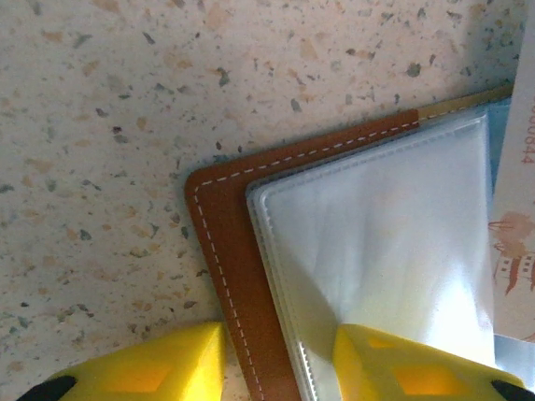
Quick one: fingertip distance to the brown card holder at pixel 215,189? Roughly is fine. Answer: 4 cm.
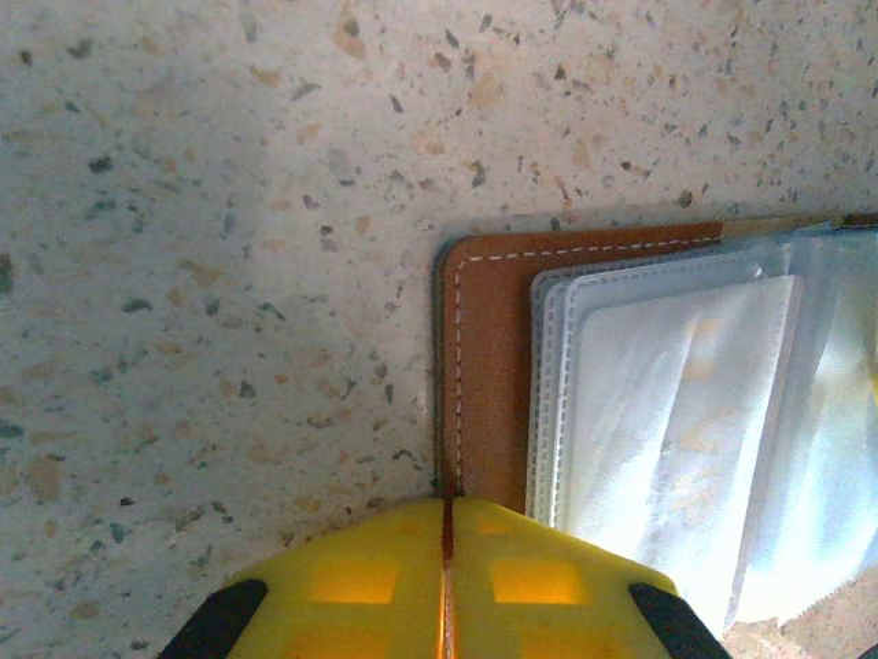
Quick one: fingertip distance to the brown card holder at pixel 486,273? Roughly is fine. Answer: 4 cm.
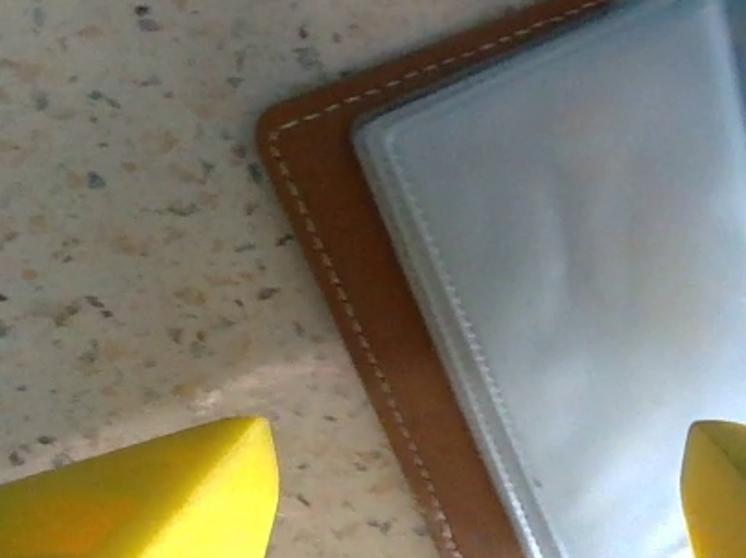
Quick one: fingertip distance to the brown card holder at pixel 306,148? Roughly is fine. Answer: 5 cm.
